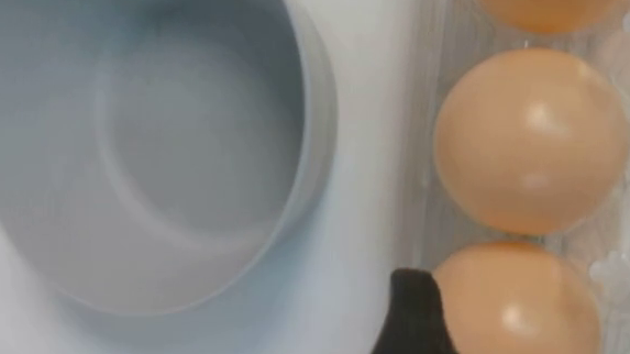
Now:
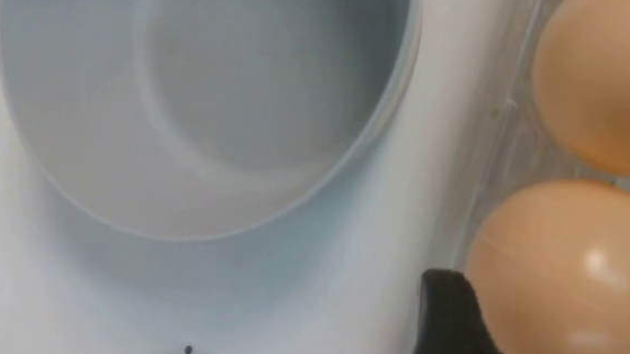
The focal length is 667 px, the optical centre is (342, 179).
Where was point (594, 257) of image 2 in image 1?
[511, 312]
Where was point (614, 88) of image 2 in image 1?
[500, 166]
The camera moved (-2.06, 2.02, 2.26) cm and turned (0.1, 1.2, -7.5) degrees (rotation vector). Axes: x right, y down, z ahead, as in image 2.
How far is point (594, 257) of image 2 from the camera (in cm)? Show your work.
In image 1: (511, 312)
Lens distortion: small
Without the rotation = (511, 312) rotated by (-0.1, -1.2, 7.5) degrees = (478, 332)
Disparity in x = 478 - 594 = -116 px
Pixels from centre = 478 - 342 = 136 px
Depth = (focal length × move right - pixels from centre × move ahead) / disparity = (667 × (-2.06) - 136 × 2.26) / (-116) = (-1374.02 - 307.36) / (-116) = -1681.38 / (-116) = 14.5 cm
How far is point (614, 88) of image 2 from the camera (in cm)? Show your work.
In image 1: (500, 166)
Lens distortion: small
Without the rotation = (500, 166) rotated by (-0.1, -1.2, 7.5) degrees = (486, 187)
Disparity in x = 486 - 614 = -128 px
Pixels from centre = 486 - 342 = 144 px
Depth = (focal length × move right - pixels from centre × move ahead) / disparity = (667 × (-2.06) - 144 × 2.26) / (-128) = (-1374.02 - 325.44) / (-128) = -1699.46 / (-128) = 13.3 cm
